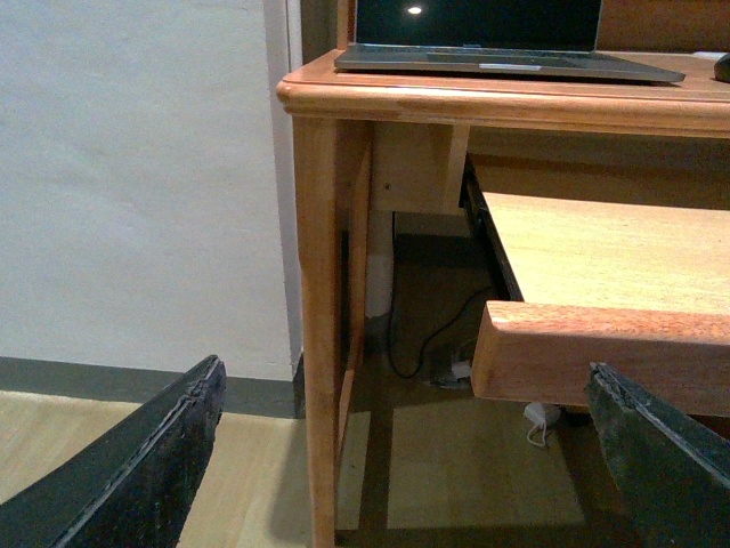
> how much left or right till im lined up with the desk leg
1.9 inches to the left
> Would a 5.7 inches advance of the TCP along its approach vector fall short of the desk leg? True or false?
true
